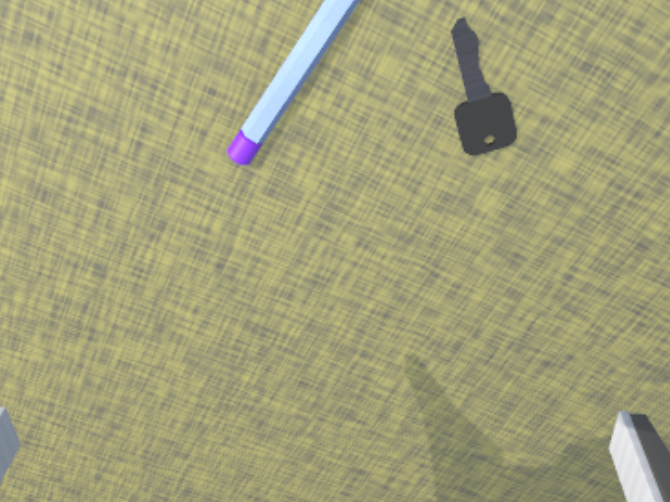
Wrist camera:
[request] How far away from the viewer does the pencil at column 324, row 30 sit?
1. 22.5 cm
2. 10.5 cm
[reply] 1. 22.5 cm
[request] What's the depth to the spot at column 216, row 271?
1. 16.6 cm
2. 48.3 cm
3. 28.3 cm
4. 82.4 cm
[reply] 3. 28.3 cm
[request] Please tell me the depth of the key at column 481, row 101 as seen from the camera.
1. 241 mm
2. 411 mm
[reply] 1. 241 mm
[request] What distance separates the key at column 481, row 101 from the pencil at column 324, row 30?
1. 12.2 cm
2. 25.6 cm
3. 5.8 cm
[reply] 3. 5.8 cm
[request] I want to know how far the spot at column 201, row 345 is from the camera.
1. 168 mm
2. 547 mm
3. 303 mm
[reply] 3. 303 mm
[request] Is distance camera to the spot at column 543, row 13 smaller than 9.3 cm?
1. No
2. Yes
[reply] 1. No
